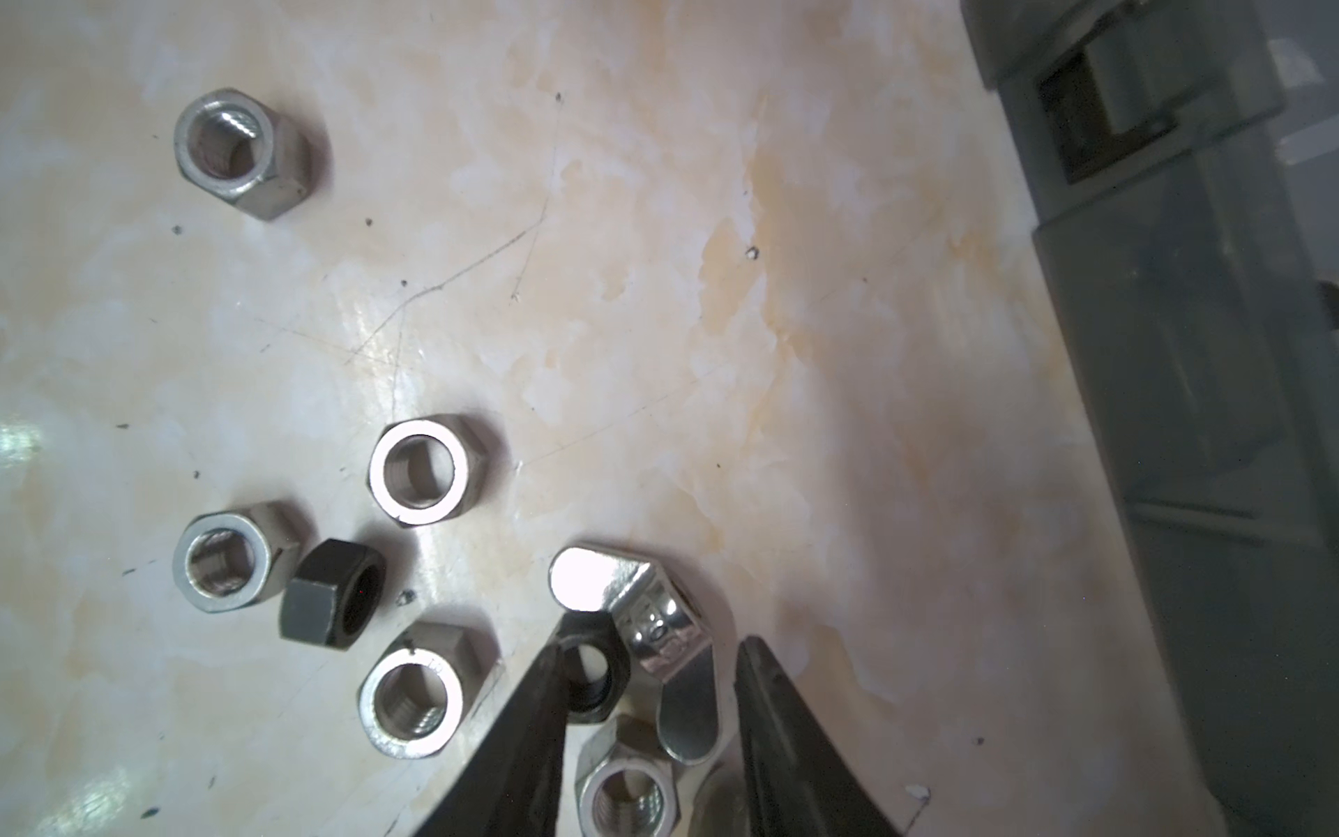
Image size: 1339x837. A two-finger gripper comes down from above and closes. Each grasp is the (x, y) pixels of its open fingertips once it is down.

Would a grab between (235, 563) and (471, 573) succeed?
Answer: Yes

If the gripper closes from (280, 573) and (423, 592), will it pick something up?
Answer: Yes

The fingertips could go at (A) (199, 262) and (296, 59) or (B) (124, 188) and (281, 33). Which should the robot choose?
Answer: A

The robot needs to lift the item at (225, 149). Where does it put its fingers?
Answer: [[203, 244], [312, 84]]

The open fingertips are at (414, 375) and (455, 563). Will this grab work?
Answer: Yes

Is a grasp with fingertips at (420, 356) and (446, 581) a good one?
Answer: Yes

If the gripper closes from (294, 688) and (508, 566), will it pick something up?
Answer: No

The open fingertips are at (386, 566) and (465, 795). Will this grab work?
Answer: No

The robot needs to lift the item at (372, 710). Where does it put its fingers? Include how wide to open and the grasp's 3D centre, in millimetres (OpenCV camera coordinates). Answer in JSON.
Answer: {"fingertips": [[317, 695], [538, 658]], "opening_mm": 54, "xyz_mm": [-56, 66, 118]}

